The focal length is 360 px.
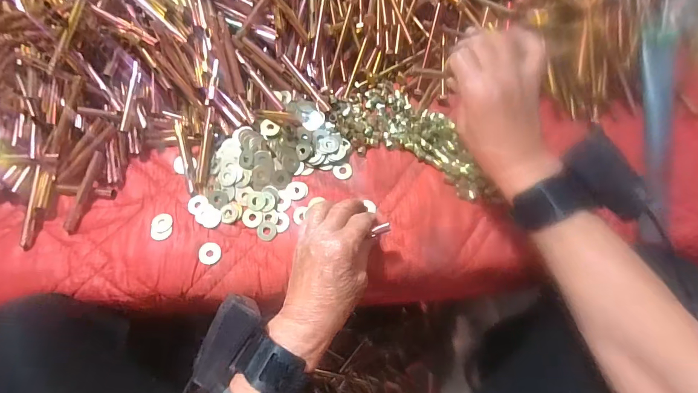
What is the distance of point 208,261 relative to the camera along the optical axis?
0.38 metres

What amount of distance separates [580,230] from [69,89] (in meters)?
0.52

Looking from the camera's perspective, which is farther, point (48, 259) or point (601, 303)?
point (48, 259)

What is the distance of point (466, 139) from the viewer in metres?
0.35

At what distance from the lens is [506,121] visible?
324 mm

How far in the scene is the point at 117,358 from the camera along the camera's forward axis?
1.249 ft

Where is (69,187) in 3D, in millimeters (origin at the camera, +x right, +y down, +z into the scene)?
(-314, -10, 405)

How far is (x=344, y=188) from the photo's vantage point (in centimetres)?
42.2

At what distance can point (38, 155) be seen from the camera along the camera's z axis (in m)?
0.39

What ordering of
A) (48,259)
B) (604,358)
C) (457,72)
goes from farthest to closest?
(48,259) > (457,72) > (604,358)

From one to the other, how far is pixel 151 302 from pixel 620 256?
42.8 cm

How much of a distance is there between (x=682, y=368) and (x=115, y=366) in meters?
0.49

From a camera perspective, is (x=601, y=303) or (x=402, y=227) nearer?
(x=601, y=303)

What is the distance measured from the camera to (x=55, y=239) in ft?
1.26

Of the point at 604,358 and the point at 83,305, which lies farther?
the point at 83,305

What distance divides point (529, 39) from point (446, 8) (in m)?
0.16

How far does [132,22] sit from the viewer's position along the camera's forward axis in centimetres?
41.1

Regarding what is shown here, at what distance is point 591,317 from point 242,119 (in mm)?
396

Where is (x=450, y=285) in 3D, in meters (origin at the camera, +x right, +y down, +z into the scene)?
(0.113, 0.098, 0.406)

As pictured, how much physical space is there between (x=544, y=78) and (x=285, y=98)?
0.33m

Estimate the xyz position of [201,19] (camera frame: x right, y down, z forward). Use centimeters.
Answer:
(-17.2, -20.6, 42.3)

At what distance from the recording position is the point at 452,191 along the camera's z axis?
423 millimetres

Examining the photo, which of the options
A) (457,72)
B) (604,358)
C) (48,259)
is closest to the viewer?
(604,358)
